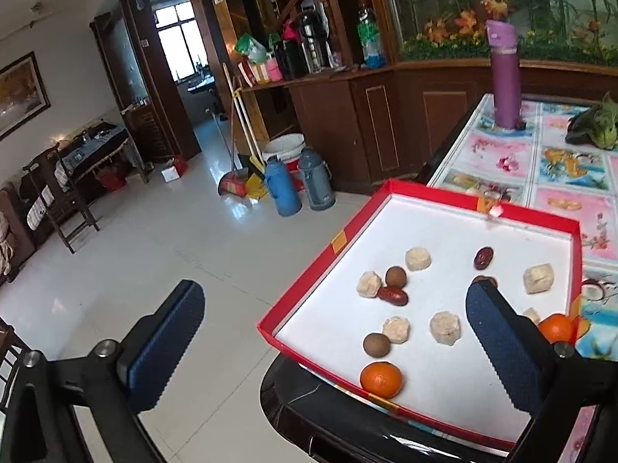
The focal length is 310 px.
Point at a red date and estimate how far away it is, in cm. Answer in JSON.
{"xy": [388, 294], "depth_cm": 28.0}
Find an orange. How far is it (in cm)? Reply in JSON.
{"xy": [380, 378], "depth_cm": 19.7}
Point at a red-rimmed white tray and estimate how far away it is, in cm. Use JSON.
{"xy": [318, 323], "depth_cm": 28.2}
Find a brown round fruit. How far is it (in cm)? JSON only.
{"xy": [375, 344], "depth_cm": 23.7}
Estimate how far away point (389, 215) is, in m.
0.399
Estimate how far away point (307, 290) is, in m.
0.310
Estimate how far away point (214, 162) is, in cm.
310.6
